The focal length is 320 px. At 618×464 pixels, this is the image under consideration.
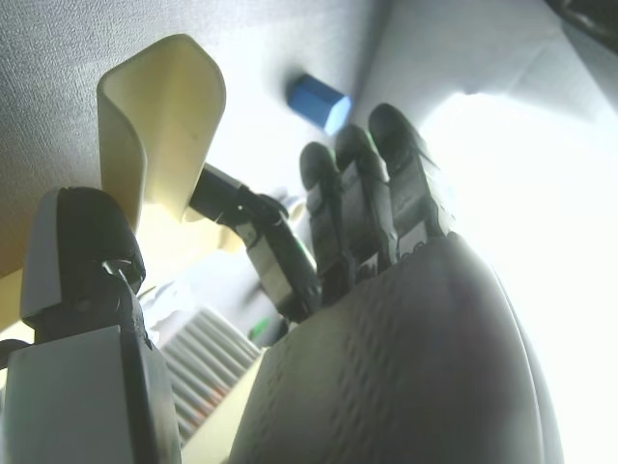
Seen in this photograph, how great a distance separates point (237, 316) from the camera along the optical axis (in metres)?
0.427

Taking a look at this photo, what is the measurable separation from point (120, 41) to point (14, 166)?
0.192 ft

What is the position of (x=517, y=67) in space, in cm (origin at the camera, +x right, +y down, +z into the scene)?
(14.0, -13.5, 23.6)

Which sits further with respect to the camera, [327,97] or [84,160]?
[327,97]

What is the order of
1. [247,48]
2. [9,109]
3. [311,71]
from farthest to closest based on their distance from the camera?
[311,71] > [247,48] > [9,109]

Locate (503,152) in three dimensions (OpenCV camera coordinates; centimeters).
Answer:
(15.2, -8.3, 28.0)

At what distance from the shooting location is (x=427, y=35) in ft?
0.876

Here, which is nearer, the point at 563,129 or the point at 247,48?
the point at 247,48

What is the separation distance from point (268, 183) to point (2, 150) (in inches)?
7.44

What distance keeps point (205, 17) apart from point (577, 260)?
0.364m

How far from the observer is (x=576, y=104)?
0.752ft

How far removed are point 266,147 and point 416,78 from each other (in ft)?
0.514

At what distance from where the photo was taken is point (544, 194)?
285 millimetres

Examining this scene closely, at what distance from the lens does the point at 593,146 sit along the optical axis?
238 mm

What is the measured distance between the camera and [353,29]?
0.249 m

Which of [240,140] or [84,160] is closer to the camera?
[84,160]

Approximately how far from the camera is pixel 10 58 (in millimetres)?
91

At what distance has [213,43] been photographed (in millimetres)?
151

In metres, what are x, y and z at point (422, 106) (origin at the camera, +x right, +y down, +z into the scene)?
(0.087, -0.132, 0.300)

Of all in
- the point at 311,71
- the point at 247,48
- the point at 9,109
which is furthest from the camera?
the point at 311,71

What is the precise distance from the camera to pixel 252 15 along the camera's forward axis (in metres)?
0.161

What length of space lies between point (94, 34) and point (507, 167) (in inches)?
11.89

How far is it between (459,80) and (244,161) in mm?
190
